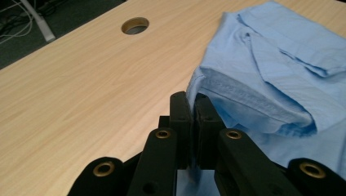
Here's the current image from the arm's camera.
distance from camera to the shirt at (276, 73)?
21.5 cm.
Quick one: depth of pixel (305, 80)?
20.6 cm.
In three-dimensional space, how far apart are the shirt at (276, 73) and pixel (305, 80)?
3.1 cm.
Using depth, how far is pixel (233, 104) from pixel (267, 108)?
3.0 cm.
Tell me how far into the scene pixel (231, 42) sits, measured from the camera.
25.5 cm.
